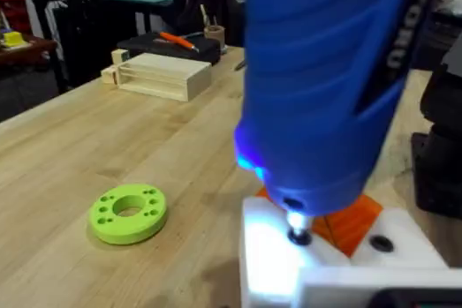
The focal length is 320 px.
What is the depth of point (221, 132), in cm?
56.7
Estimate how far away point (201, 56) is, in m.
0.777
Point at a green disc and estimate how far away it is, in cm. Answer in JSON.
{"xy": [121, 229], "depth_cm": 35.0}
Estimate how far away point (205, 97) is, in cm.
69.6
